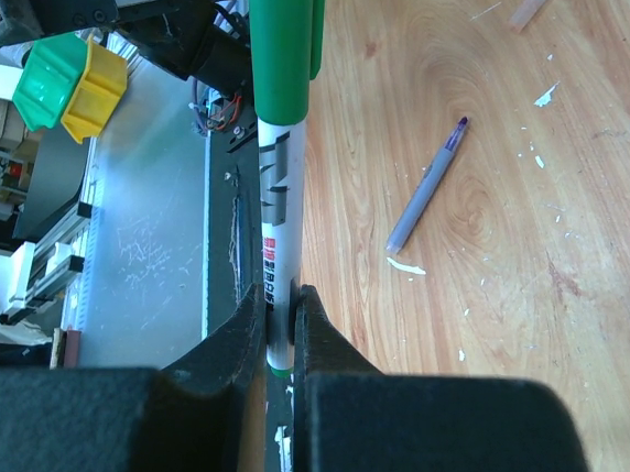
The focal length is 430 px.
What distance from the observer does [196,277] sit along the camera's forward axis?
48.2cm

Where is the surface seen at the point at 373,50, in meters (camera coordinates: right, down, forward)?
(0.053, -0.167, 0.387)

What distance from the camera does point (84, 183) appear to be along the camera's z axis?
0.897 metres

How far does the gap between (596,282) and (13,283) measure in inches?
41.57

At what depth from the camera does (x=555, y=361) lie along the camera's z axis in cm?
22.6

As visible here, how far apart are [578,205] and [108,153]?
32.30 inches

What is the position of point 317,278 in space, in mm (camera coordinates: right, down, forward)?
(2, 36, 358)

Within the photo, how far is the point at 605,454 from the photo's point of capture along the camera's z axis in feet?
0.661

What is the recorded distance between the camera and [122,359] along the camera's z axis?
1.827ft

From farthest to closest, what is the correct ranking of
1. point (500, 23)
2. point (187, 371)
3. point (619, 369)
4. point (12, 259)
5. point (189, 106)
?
point (12, 259), point (189, 106), point (500, 23), point (619, 369), point (187, 371)

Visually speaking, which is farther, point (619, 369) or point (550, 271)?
point (550, 271)

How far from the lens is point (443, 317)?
274mm

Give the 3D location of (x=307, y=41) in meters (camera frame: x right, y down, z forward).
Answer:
(-0.001, -0.035, 0.077)

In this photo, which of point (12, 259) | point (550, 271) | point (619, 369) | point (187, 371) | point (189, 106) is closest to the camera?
point (187, 371)

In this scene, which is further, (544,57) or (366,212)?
(366,212)

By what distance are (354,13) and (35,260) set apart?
2.864 ft

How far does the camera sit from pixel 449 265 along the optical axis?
0.922 feet

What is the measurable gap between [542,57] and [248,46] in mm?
336

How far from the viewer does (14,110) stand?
11.703 ft

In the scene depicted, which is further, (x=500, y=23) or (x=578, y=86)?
(x=500, y=23)

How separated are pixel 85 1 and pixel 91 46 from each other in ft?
2.316

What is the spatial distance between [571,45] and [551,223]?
114 mm

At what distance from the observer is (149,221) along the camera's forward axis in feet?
2.000
